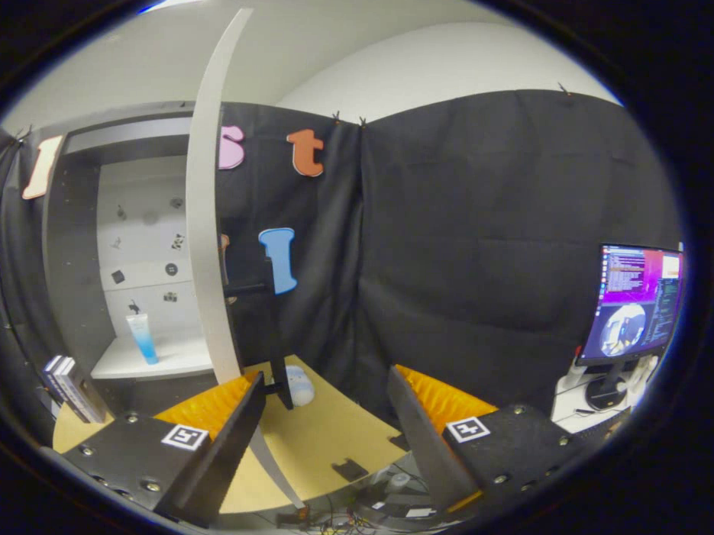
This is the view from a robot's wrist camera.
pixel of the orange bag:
no orange bag in view
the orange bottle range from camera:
not found
depth at the cabinet shelf:
16.0 inches
